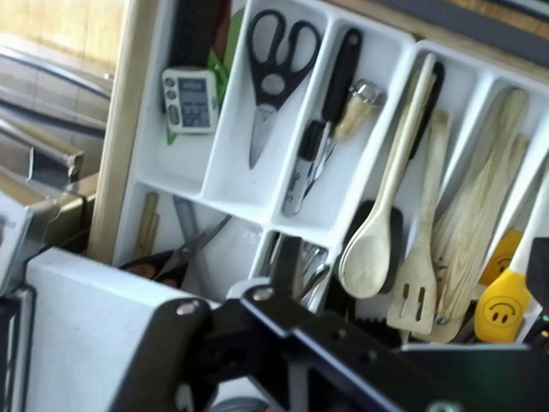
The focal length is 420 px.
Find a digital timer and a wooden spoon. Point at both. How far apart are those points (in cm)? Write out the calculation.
Digital timer: at (192, 101), depth ≈ 51.7 cm
Wooden spoon: at (367, 265), depth ≈ 51.6 cm
Offset in the image plane ≈ 29.5 cm
Depth offset = 51.7 - 51.6 = 0.1 cm
Straight-line distance = √(offset in the image plane² + depth offset²) = √(29.5² + 0.1²) = 29.5 cm
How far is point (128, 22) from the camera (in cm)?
44.4
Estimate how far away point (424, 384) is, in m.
0.075
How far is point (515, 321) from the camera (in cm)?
54.7
